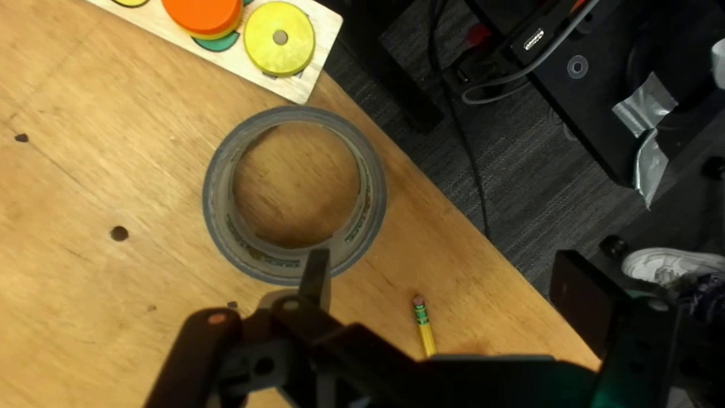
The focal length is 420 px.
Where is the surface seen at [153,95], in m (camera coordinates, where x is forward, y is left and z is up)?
(0.233, 0.118, 0.062)

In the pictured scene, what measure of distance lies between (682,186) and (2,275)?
161.1 cm

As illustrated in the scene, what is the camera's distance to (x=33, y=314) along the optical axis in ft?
0.80

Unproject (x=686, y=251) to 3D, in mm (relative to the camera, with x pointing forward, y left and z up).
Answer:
(1231, -951, -133)

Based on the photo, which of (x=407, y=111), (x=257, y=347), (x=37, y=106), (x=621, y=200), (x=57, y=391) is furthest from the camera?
(x=621, y=200)

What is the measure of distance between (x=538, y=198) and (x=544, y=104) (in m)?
0.27

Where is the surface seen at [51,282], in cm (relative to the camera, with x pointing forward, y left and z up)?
(24.3, 18.3, -4.5)

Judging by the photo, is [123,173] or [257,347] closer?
[257,347]

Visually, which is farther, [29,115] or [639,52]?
[639,52]

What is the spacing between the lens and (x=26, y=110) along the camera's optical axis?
0.23m

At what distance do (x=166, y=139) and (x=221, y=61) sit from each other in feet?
0.18

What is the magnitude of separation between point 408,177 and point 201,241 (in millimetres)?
133

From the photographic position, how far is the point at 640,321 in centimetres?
10.6

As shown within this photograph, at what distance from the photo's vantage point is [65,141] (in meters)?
0.23

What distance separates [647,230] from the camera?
132.1 cm

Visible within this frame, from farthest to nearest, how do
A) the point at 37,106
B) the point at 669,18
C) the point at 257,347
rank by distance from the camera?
the point at 669,18
the point at 37,106
the point at 257,347

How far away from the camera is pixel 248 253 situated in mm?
217

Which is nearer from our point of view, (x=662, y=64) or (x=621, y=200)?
(x=662, y=64)

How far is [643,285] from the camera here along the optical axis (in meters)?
1.35

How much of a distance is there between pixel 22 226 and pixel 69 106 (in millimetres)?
74

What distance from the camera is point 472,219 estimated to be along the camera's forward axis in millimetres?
1237

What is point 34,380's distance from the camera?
0.25 m

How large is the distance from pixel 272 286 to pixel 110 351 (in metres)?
0.11
